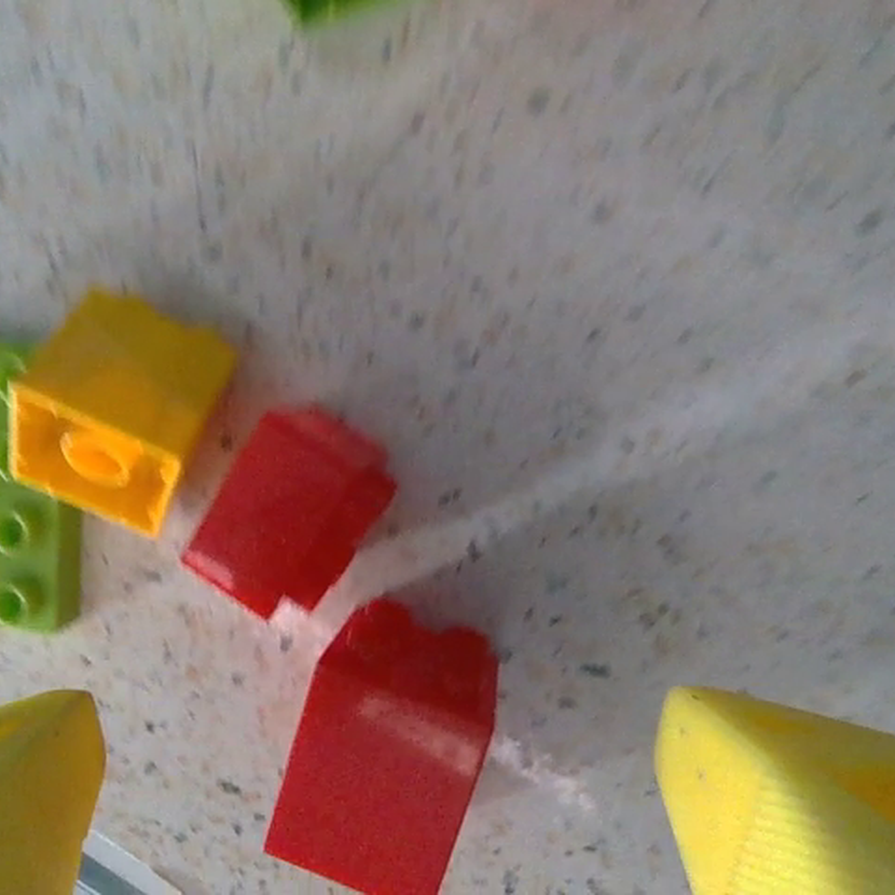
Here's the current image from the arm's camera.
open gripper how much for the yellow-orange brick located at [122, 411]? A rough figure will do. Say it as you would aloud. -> Thirty-two millimetres
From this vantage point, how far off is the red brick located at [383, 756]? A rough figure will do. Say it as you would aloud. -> One hundred twenty-one millimetres
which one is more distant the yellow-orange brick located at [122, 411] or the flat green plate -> The flat green plate
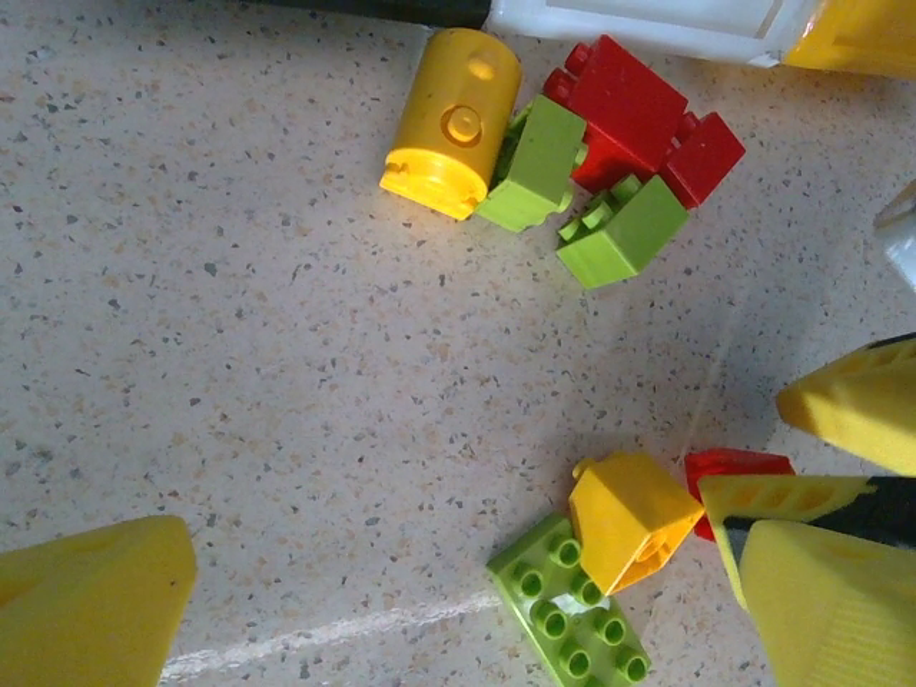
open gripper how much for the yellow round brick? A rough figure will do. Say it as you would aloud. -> Thirty-one millimetres
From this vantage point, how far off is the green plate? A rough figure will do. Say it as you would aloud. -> One hundred eighty millimetres
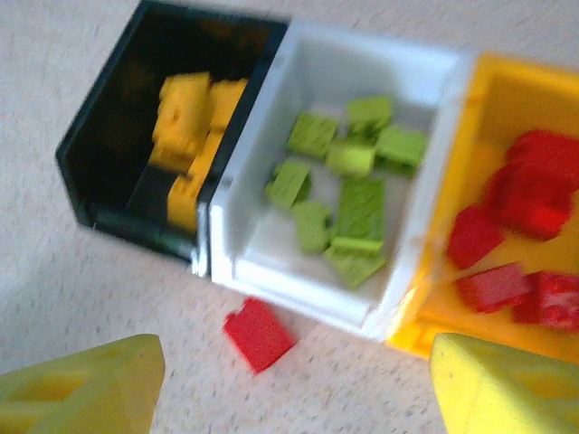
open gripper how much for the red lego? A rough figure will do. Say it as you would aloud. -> Thirty-three millimetres
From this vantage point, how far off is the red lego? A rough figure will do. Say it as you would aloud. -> Two hundred thirty millimetres
